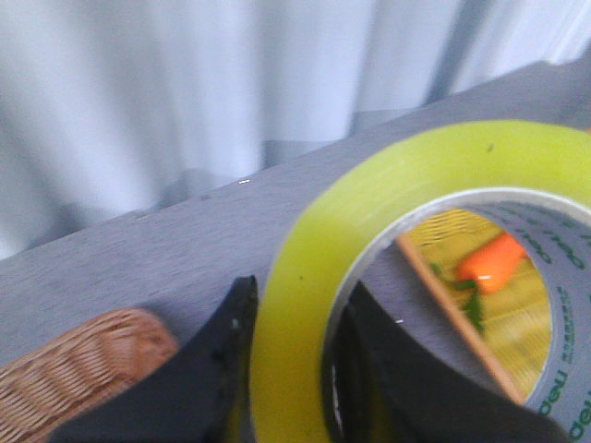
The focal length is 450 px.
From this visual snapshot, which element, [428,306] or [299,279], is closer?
[299,279]

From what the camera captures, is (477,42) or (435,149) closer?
(435,149)

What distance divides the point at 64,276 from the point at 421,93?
497 mm

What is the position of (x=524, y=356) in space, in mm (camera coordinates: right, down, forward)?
(215, 144, 432)

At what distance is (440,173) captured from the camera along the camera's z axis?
0.10m

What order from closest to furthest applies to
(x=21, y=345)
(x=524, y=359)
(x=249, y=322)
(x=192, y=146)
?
(x=249, y=322) < (x=21, y=345) < (x=524, y=359) < (x=192, y=146)

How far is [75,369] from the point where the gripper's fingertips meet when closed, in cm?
30.9

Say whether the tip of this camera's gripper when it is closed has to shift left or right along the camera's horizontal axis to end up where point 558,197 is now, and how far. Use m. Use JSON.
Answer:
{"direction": "right", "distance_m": 0.055}

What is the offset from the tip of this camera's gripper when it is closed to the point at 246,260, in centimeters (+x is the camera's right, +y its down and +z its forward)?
(-5.1, 2.7, 35.4)

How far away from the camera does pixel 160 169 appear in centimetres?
50.2

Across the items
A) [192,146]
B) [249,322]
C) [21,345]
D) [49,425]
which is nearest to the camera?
[249,322]

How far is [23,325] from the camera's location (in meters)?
0.41

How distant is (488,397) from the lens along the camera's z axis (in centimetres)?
6.3

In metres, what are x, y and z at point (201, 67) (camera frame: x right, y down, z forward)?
(-0.090, -0.129, 0.434)

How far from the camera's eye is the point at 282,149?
58.6 centimetres

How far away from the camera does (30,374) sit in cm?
33.3

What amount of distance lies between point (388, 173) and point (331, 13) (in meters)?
0.40

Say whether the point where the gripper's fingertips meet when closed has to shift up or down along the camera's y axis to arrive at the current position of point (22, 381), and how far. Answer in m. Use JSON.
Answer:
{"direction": "down", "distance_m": 0.096}

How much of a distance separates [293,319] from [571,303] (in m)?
0.09

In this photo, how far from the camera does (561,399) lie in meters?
0.14

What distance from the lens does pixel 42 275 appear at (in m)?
0.44

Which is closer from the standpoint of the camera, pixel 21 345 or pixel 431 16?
pixel 21 345

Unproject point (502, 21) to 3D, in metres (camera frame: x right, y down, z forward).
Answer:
(0.280, -0.246, 0.622)

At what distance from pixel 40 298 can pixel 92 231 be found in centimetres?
8.1

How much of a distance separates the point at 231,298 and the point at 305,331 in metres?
0.02

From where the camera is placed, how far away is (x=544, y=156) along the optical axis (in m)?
0.10

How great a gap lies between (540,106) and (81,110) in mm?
613
